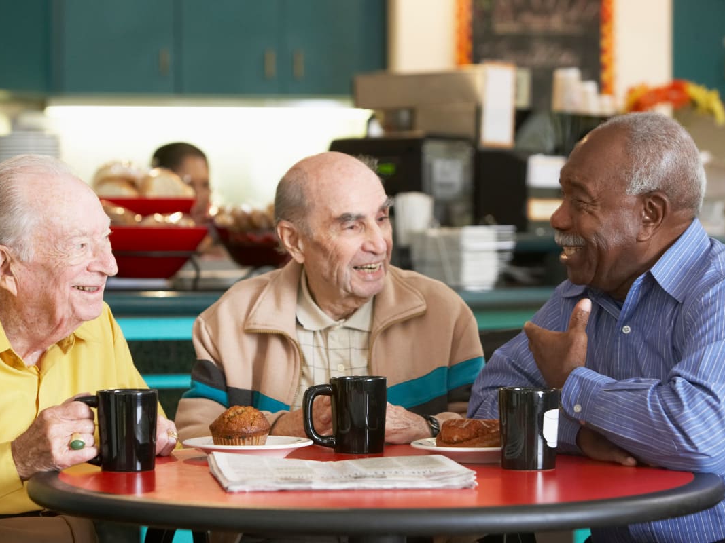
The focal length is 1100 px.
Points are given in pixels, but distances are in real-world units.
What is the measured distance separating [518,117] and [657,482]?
11.9 ft

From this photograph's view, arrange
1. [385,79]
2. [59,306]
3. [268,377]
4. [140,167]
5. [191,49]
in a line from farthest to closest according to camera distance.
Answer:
[191,49] → [385,79] → [140,167] → [268,377] → [59,306]

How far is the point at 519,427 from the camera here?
1420 mm

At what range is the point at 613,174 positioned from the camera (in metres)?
1.78

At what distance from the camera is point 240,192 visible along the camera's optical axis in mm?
7431

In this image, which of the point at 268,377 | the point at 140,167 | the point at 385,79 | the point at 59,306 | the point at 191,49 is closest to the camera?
the point at 59,306

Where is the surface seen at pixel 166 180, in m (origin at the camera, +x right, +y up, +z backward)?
(-0.59, 0.27, -3.32)

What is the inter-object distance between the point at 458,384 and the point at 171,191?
4.75 feet

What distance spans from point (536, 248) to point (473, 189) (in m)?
0.77

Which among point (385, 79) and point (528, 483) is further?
point (385, 79)

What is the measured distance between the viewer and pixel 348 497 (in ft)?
4.05

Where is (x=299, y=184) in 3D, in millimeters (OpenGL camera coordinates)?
(-127, 177, -2244)

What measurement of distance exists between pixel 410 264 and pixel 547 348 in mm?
2094

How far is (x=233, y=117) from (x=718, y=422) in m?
6.18

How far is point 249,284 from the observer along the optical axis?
7.41 feet

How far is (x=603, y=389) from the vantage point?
1.55 meters

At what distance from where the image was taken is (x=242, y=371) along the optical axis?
2.15 m

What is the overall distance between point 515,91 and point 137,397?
3.77 meters

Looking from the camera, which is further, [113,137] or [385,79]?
[113,137]

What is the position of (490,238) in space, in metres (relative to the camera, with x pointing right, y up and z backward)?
(0.41, 0.11, -3.55)

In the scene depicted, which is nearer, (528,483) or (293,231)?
(528,483)

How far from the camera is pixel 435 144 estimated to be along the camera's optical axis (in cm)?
445

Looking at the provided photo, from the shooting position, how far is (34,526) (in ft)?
5.63
